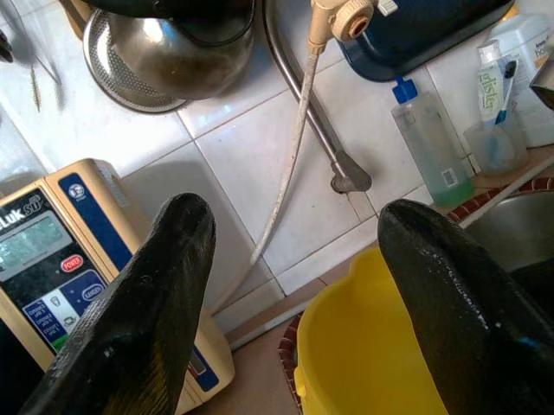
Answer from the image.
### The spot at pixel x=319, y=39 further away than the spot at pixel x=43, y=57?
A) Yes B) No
B)

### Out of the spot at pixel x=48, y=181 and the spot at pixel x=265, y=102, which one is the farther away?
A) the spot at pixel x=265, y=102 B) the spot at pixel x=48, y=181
A)

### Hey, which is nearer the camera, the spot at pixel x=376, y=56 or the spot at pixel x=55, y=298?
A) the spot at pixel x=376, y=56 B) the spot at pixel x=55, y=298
B)

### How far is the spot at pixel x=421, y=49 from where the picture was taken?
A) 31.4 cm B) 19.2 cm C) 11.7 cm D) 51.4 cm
D)

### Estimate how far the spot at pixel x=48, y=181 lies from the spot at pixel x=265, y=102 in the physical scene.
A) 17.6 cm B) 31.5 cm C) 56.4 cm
B)

